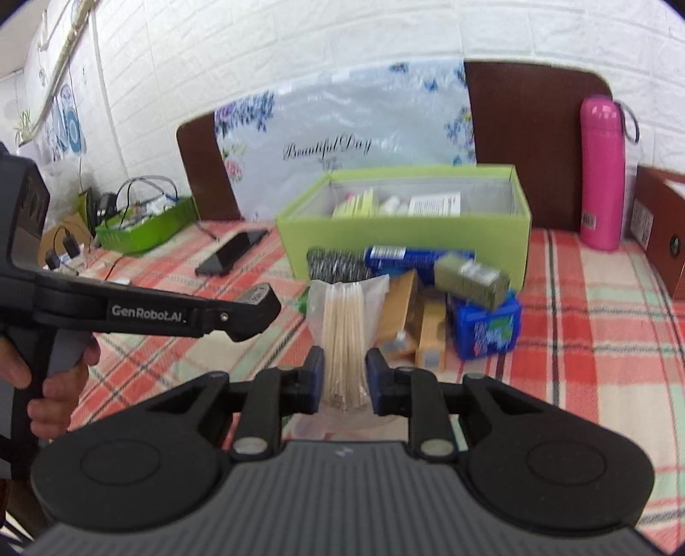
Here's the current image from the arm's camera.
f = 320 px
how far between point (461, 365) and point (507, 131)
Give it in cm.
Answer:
31.9
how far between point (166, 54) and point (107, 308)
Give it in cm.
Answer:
77.4
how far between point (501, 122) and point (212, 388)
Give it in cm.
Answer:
44.5
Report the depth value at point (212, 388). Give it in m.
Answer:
0.080
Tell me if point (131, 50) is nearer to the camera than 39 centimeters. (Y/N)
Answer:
N
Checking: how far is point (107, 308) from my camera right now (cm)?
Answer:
9.7
